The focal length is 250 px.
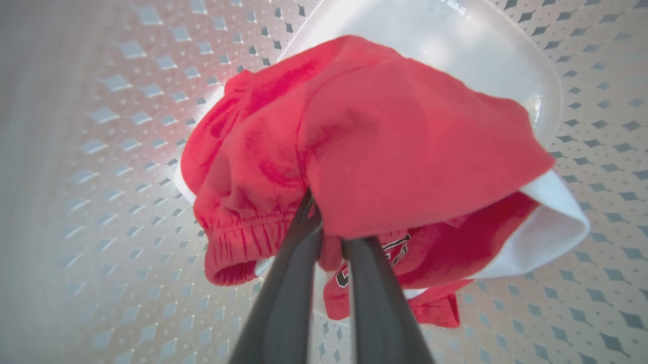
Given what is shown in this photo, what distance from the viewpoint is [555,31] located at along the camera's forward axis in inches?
5.59

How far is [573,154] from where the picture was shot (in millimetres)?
161

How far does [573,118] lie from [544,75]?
3.6cm

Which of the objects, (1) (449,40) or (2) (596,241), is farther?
(1) (449,40)

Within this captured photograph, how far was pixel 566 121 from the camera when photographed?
0.548 feet

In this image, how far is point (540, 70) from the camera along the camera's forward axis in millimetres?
164

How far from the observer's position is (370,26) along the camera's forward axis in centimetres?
17.2

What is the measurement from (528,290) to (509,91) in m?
0.135

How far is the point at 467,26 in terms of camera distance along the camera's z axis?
16.7 cm

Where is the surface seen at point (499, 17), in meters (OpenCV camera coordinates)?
(0.115, -0.104, 0.156)

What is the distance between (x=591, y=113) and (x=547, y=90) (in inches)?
1.20

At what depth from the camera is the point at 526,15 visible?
0.146 m

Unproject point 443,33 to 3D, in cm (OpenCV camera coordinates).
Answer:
(8.4, -10.0, 17.0)

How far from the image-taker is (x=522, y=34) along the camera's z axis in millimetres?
156

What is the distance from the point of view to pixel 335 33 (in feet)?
0.563

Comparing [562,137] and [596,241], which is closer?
[596,241]

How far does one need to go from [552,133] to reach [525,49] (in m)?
0.064

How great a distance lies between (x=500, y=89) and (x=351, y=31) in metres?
0.115

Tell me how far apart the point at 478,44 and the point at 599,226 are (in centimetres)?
13.5

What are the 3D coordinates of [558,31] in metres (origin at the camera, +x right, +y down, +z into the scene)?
(0.141, -0.087, 0.141)
